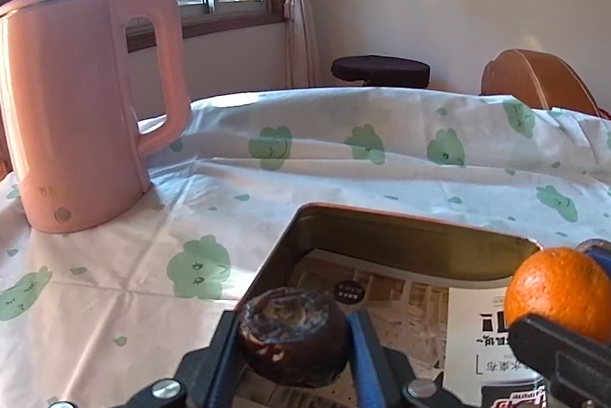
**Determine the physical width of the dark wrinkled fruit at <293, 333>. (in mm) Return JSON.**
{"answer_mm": 33}

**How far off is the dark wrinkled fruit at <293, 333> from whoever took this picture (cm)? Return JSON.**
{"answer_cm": 10.1}

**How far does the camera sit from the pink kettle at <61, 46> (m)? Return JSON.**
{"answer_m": 0.215}

